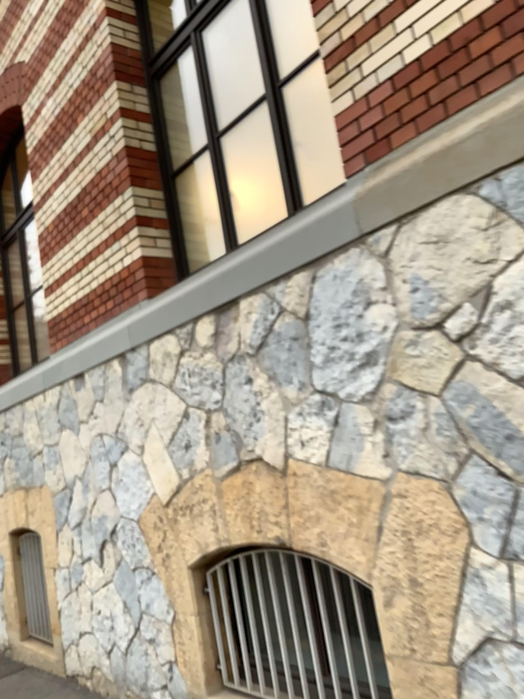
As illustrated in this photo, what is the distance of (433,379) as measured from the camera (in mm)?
2074

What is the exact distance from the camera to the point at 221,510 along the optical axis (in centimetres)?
305

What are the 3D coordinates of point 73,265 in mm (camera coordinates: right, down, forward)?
(-1477, -609, 4629)

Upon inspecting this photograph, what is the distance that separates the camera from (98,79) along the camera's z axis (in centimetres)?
431

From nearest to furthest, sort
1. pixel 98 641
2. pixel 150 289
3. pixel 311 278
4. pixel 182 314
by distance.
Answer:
pixel 311 278, pixel 182 314, pixel 150 289, pixel 98 641

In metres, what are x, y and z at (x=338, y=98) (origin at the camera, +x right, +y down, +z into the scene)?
(0.33, -1.04, 2.50)

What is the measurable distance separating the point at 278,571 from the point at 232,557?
0.33m

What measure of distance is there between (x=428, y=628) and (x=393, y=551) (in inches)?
10.9

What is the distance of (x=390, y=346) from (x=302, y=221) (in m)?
0.74

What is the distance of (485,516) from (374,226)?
3.65 ft

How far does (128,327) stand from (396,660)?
2.43 metres

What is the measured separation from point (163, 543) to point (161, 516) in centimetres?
15

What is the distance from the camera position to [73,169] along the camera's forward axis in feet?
15.1

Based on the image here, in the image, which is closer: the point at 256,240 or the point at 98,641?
the point at 256,240

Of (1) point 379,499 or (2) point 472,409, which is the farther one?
(1) point 379,499

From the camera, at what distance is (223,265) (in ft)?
9.96

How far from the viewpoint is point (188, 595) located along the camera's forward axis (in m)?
3.28

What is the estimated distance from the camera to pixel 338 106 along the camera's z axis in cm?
250

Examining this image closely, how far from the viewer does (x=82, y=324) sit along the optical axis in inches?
181

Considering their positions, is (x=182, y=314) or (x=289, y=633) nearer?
(x=289, y=633)

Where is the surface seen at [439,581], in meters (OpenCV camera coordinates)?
(0.63, 0.84, 2.06)

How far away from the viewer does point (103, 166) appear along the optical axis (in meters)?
4.25

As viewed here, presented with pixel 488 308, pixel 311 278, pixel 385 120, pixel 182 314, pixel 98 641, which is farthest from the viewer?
pixel 98 641
